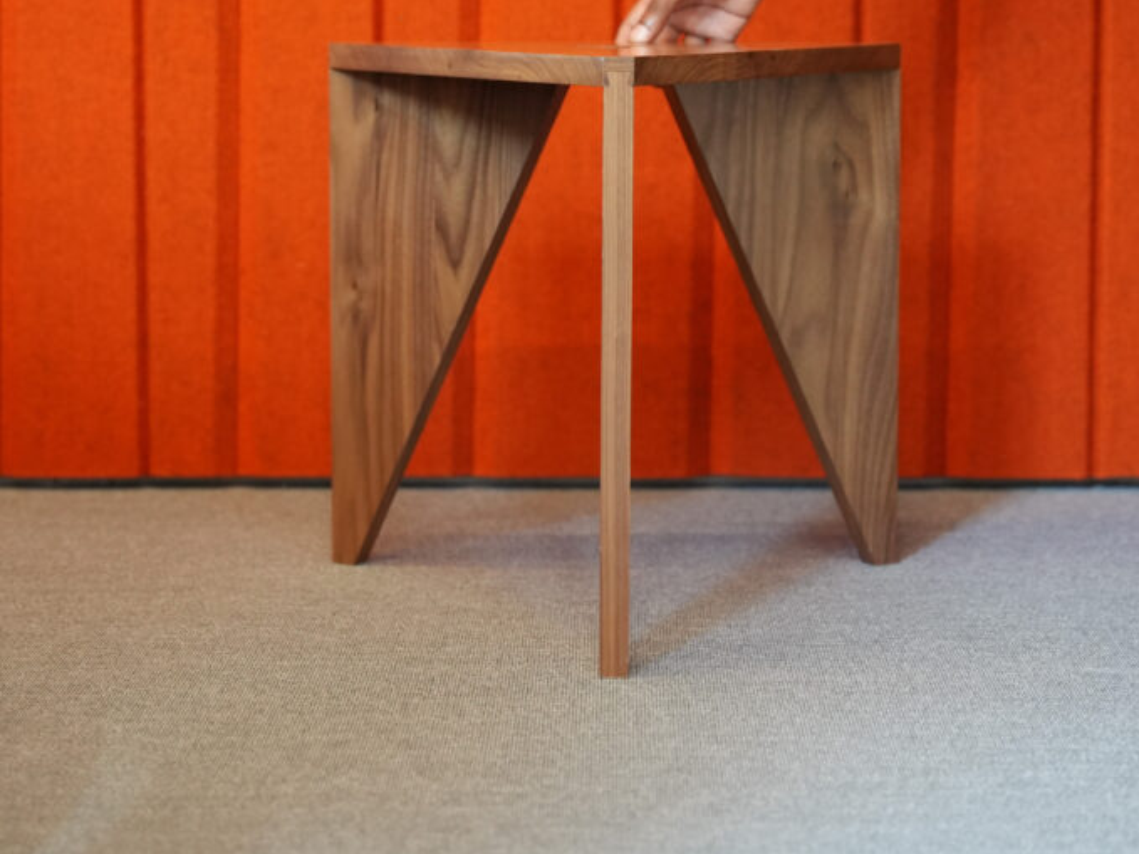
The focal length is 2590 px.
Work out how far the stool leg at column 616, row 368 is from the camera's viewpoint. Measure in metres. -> Estimated at 1.71 metres.
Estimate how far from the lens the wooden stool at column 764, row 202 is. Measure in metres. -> It's about 1.91 metres away.
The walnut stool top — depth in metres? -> Approximately 1.68 metres.
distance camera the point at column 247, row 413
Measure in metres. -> I'd estimate 2.27 metres.
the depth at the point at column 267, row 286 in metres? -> I'd estimate 2.26 metres.
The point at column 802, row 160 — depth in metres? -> I'd say 1.93 metres.
